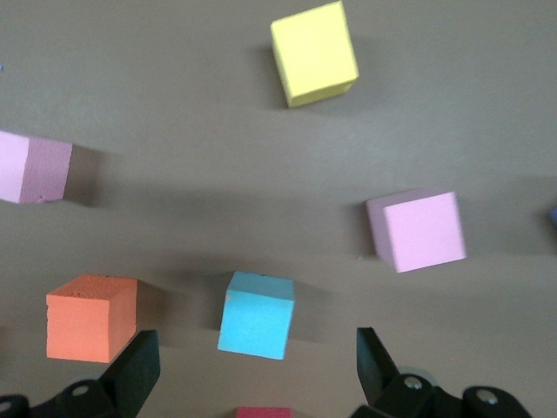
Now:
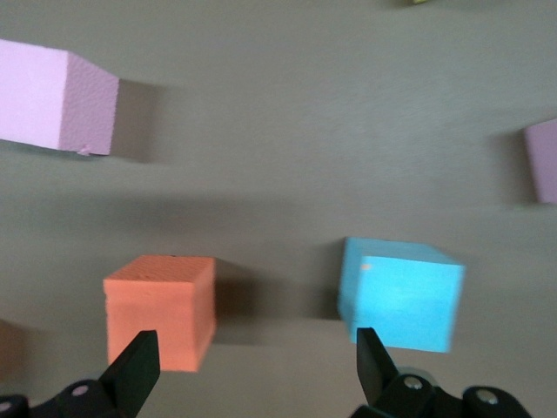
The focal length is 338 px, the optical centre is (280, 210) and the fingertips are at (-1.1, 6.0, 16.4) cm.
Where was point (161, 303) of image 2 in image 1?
[86, 313]
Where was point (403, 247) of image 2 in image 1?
[268, 283]
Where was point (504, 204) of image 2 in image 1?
[351, 253]
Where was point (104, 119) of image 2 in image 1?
[58, 175]
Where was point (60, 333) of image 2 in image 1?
[18, 331]
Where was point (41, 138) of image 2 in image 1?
[7, 195]
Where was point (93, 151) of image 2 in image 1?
[48, 199]
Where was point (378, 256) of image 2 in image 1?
[237, 290]
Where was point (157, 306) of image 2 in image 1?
[83, 315]
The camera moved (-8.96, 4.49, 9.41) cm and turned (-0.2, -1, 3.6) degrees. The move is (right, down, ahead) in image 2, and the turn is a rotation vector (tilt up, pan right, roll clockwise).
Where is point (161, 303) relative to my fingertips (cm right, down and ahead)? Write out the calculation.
Match in image 1: (86, 313)
Lens distortion: small
Without the rotation = (86, 313) rotated by (0.2, 1, -3.6) degrees = (101, 322)
Parallax in x = 101 - 161 = -60 px
Pixels from centre = 101 - 280 = -179 px
Depth = (focal length · move right - pixels from centre · move ahead) / parallax = (338 · (-8.96) - (-179) · 9.41) / (-60) = (-3028.48 - (-1684.39)) / (-60) = -1344.09 / (-60) = 22.4 cm
Right of the camera = (x - centre x) · depth / focal length = (161 - 280) · 22.4 / 338 = -7.9 cm
Down from the camera = (y - centre y) · depth / focal length = (303 - 210) · 22.4 / 338 = 6.2 cm
Offset = (right, down, depth) - fingertips = (-7.9, 6.2, 22.4) - (-1.1, 6.0, 16.4) = (-6.8, 0.2, 6.0) cm
Between the fingers? no
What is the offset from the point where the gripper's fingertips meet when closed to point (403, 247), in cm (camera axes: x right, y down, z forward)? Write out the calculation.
Match in image 1: (268, 283)
Lens distortion: small
Without the rotation = (268, 283) rotated by (0.2, 1, -3.6) degrees = (278, 282)
Parallax in x = 278 - 403 = -125 px
Pixels from centre = 278 - 280 = -2 px
Depth = (focal length · move right - pixels from centre · move ahead) / parallax = (338 · (-8.96) - (-2) · 9.41) / (-125) = (-3028.48 - (-18.82)) / (-125) = -3009.66 / (-125) = 24.1 cm
Right of the camera = (x - centre x) · depth / focal length = (403 - 280) · 24.1 / 338 = 8.8 cm
Down from the camera = (y - centre y) · depth / focal length = (247 - 210) · 24.1 / 338 = 2.6 cm
Offset = (right, down, depth) - fingertips = (8.8, 2.6, 24.1) - (-1.1, 6.0, 16.4) = (9.9, -3.4, 7.7) cm
Between the fingers? no
